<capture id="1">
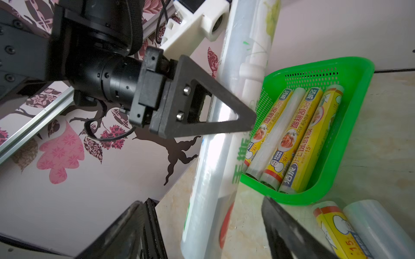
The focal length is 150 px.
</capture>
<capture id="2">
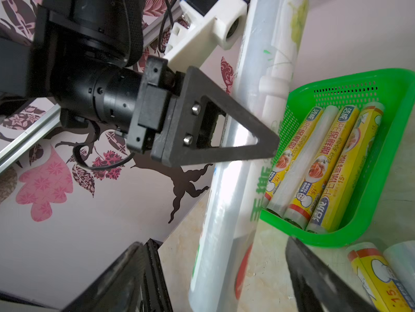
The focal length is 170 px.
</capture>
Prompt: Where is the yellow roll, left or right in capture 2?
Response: Right

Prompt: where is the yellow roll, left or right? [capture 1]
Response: Right

